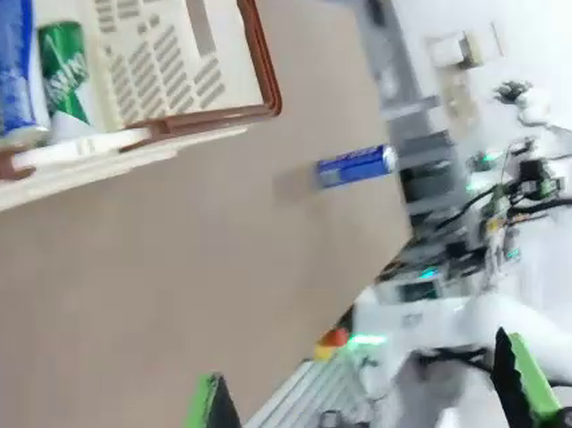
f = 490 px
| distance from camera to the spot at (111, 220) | 47.4 cm. |
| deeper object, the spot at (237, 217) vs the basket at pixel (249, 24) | The spot at (237, 217). |
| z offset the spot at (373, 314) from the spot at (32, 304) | 72.1 cm. |
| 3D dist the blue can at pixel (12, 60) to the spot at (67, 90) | 6.0 cm. |
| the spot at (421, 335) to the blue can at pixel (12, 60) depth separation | 67.5 cm. |
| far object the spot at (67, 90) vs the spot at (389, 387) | The spot at (389, 387). |
